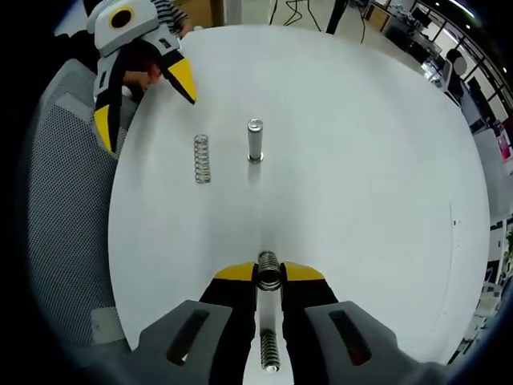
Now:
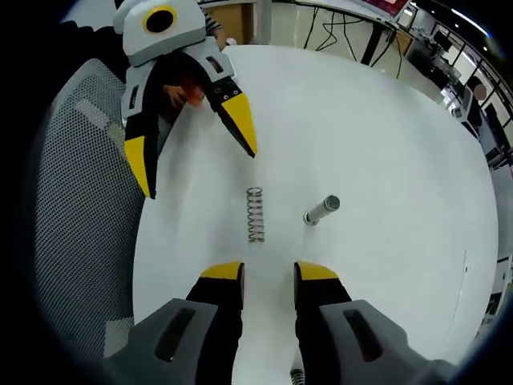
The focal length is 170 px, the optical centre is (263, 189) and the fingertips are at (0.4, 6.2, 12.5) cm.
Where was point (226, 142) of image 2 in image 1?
[182, 107]
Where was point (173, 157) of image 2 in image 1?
[139, 129]
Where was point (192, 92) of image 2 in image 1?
[151, 71]
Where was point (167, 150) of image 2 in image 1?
[134, 125]
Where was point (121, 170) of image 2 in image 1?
[99, 156]
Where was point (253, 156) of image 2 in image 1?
[193, 103]
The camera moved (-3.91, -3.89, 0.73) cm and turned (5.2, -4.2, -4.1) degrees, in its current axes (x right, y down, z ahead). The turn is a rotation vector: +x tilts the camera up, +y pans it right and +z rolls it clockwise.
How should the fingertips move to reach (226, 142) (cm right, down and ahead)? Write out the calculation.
Same point in image 1: (182, 107)
Lens distortion: too large to triangulate
Depth by eye: about 20.0 cm
Right of the camera: about -4.5 cm
Down from the camera: about -5.8 cm
Offset = (right, down, depth) - fingertips = (-4.5, -5.8, 20.0) - (0.4, 6.2, 12.5) = (-4.9, -12.0, 7.5) cm
Between the fingers? no
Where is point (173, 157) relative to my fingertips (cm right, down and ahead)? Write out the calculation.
Same point in image 1: (139, 129)
Lens distortion: too large to triangulate
Depth by eye: about 19.5 cm
Right of the camera: about -11.5 cm
Down from the camera: about -4.2 cm
Offset = (right, down, depth) - fingertips = (-11.5, -4.2, 19.5) - (0.4, 6.2, 12.5) = (-11.9, -10.4, 7.0) cm
Between the fingers? no
